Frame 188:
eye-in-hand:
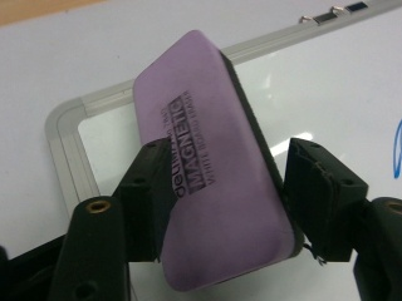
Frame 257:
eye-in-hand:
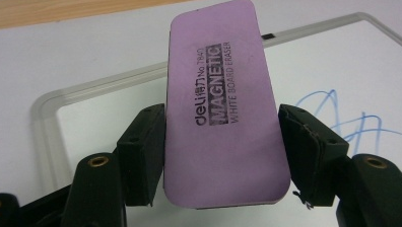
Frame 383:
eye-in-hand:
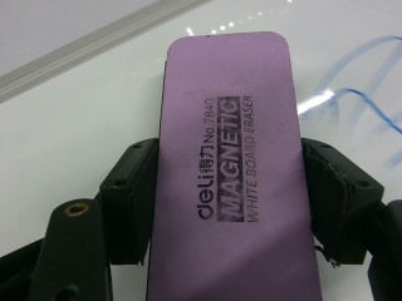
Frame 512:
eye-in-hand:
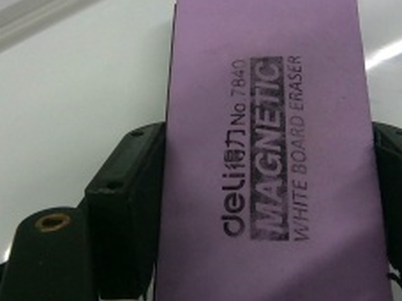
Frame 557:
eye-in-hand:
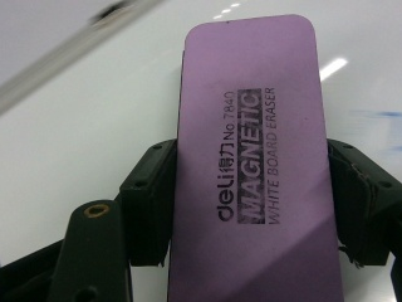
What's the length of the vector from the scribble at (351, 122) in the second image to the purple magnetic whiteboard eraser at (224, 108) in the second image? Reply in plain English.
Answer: The distance is about 181 mm.
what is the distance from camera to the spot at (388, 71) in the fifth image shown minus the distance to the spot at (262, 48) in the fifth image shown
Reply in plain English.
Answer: It's 24 mm farther away.
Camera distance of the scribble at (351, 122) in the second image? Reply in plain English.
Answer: Somewhere near 215 mm.
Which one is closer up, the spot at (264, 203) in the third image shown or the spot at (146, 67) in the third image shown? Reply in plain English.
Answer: The spot at (264, 203) in the third image shown is closer to the camera.
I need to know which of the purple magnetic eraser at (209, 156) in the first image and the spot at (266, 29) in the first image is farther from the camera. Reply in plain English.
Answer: The farther one is the spot at (266, 29) in the first image.
